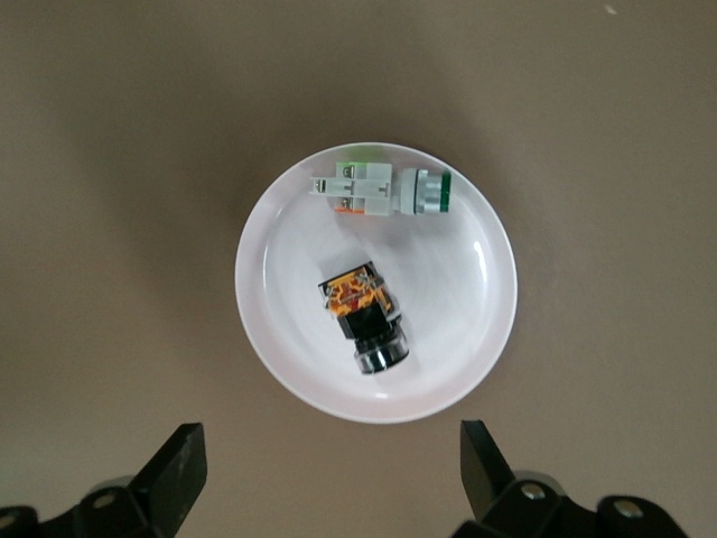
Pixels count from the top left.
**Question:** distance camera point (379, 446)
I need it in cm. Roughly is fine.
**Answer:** approximately 32 cm

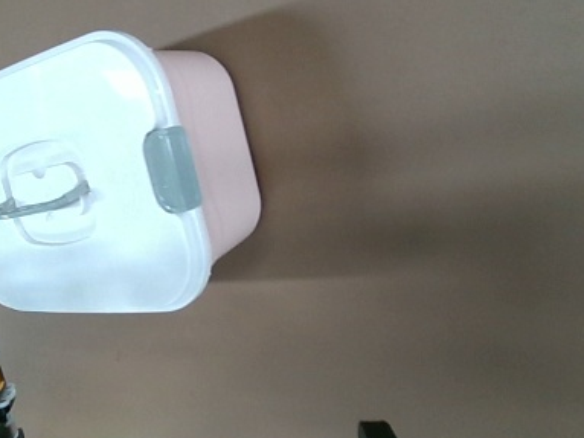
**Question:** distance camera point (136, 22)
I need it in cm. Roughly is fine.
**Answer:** approximately 61 cm

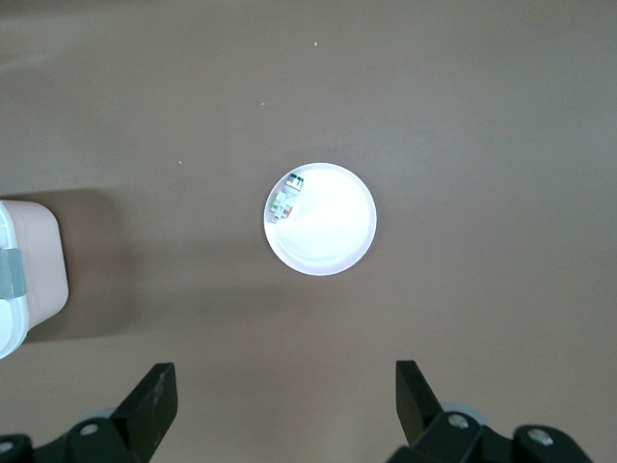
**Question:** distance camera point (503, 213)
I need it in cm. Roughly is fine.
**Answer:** approximately 62 cm

